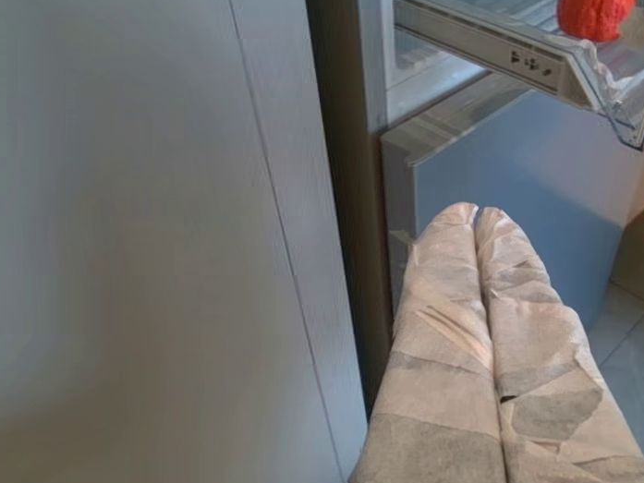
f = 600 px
Answer this for the image: pixel (623, 367) closer to the camera than pixel (88, 126)? Return a boolean.
Answer:
false
is pixel (272, 409) more distant from the lens than pixel (319, 221)
Return a boolean.
Answer:
true
Say the depth of pixel (229, 243). I need it in centimeters. Round it. Number only.
Answer:
57
What distance separates pixel (623, 377) from the camera (centimeters)? Round it. Number only.
Answer:
125
Is pixel (181, 416) less than 100 cm out from the lens? Return a boolean.
Answer:
true
Determine the distance from pixel (181, 416) to pixel (88, 126). I need it in centimeters. Round it. Number only.
Answer:
34
Measure the straight-line distance from pixel (623, 377) to pixel (623, 367). I need it in centimeters. Round it. Number only.
Answer:
3
